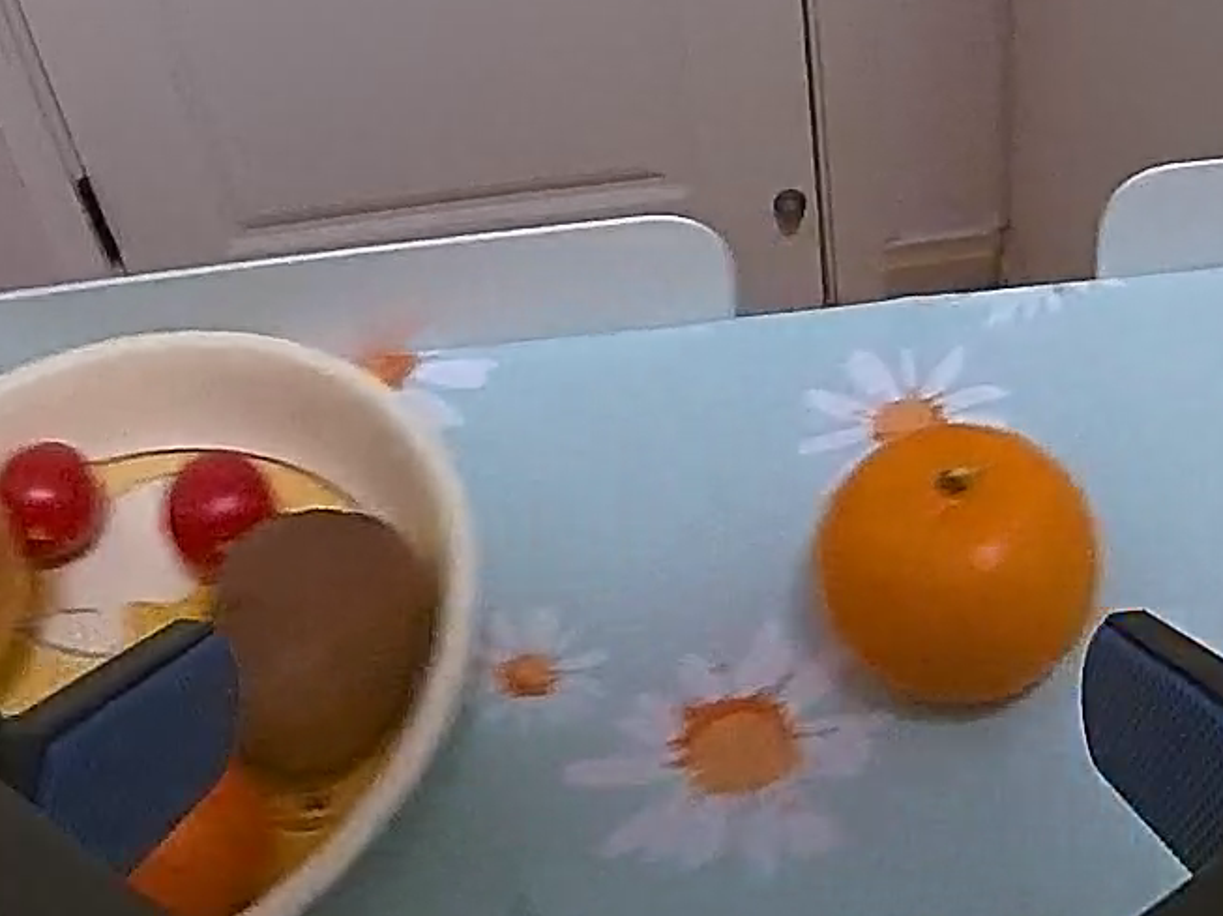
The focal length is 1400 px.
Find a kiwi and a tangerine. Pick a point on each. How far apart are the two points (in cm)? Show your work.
Kiwi: at (328, 604), depth ~ 28.4 cm
Tangerine: at (954, 553), depth ~ 27.0 cm
Difference across the image ~ 12.8 cm
Depth difference = 28.4 - 27.0 = 1.4 cm
Straight-line distance = sqrt(difference across the image**2 + depth difference**2) = sqrt(12.8**2 + 1.4**2) = 12.9 cm
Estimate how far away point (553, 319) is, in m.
0.392
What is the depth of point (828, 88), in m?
1.363
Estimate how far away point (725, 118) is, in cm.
138.1
